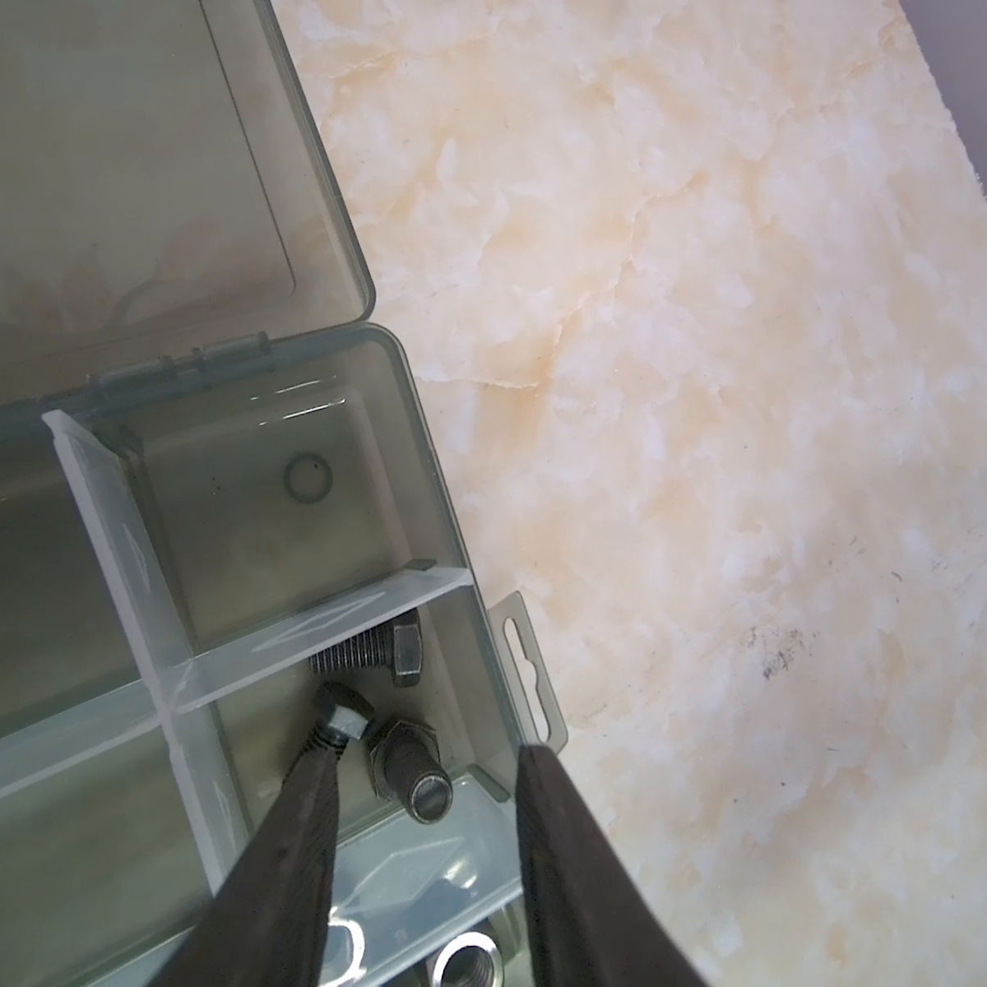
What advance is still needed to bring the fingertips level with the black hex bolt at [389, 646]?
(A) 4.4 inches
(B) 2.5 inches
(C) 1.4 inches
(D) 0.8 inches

(B)

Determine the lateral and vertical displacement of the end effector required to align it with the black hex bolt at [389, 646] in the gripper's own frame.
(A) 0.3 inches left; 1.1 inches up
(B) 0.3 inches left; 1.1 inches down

(B)

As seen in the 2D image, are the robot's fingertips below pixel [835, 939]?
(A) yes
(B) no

(B)

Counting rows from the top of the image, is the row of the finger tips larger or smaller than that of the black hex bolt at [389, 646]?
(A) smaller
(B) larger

(B)

